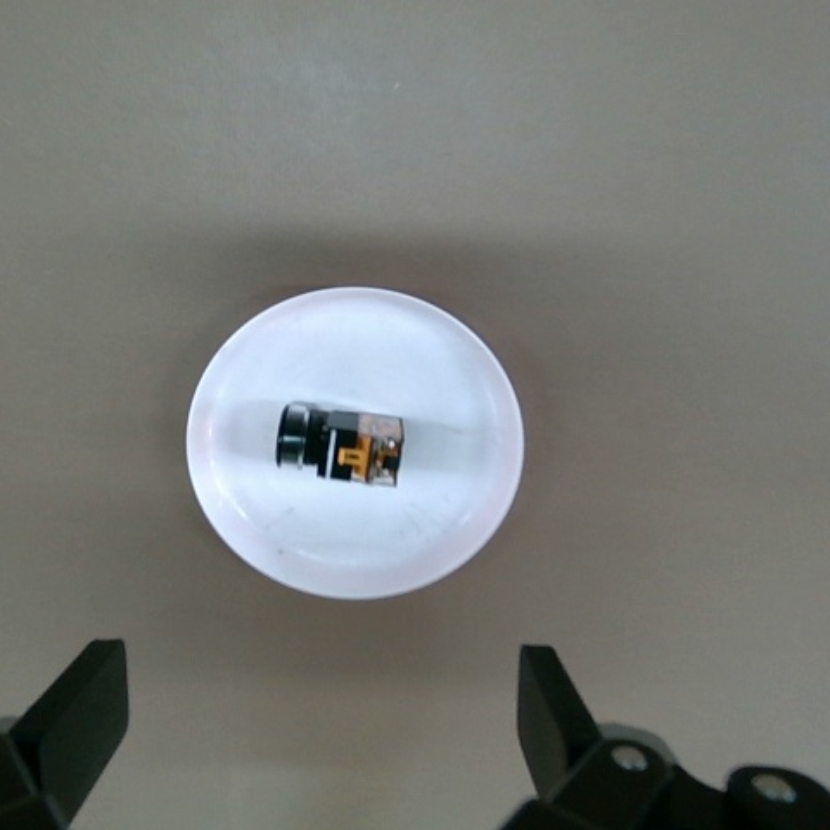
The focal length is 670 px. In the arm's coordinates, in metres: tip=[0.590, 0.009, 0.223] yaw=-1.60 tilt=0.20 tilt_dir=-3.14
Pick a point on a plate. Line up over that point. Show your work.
Plate: at (351, 350)
Spot straight below the gripper: (346, 400)
Error right in the image ~ 0.004 m
Error up in the image ~ 0.029 m
Image right, in the arm's axes = (cos(yaw), sin(yaw)) = (cos(-1.60), sin(-1.60)) = (-0.029, -1.000)
Image up, in the arm's axes = (-sin(yaw), cos(yaw)) = (1.000, -0.029)
Move = error right * image right + error up * image up = 0.004 * (-0.029, -1.000) + 0.029 * (1.000, -0.029) = (0.029, -0.005) m
Target = tip + move = (0.590, 0.009) + (0.029, -0.005) = (0.619, 0.004) m
Length of the move = sqrt(0.029**2 + (-0.005)**2) = 0.029 m
Lined up already (within 0.02 m)? 0.029 >= 0.02, so no
